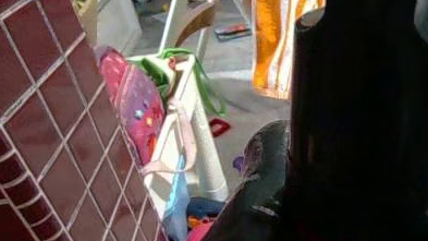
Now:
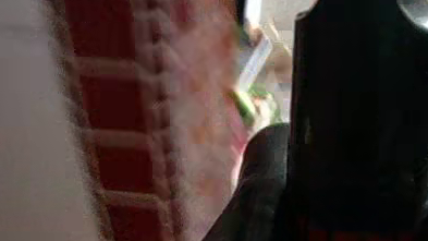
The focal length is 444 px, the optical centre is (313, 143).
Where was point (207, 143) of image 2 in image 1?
[69, 129]
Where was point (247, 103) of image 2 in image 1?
[164, 68]
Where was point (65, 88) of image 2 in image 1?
out of view
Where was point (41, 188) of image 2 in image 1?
out of view
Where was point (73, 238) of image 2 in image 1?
out of view
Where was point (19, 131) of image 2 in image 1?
out of view
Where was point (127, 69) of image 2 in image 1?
out of view
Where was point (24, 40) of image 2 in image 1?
out of view
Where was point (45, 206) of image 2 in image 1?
out of view
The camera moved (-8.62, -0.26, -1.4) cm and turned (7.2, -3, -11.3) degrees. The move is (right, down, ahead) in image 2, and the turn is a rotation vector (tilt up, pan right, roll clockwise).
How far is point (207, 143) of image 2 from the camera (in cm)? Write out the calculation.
In image 1: (69, 129)
Lens distortion: small
Without the rotation = (69, 129) rotated by (-7.2, 3, 11.3) degrees = (101, 140)
Shift in x = 101 - 207 = -106 px
Pixels from centre = 101 - 313 = -212 px
Depth = (focal length × move right - pixels from centre × move ahead) / shift = (444 × (-8.62) - (-212) × (-1.4)) / (-106) = (-3827.28 - 296.8) / (-106) = -4124.08 / (-106) = 38.9 cm
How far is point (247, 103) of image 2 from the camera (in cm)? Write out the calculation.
In image 1: (164, 68)
Lens distortion: small
Without the rotation = (164, 68) rotated by (-7.2, 3, 11.3) degrees = (203, 100)
Shift in x = 203 - 247 = -44 px
Pixels from centre = 203 - 313 = -110 px
Depth = (focal length × move right - pixels from centre × move ahead) / shift = (444 × (-8.62) - (-110) × (-1.4)) / (-44) = (-3827.28 - 154) / (-44) = -3981.28 / (-44) = 90.5 cm
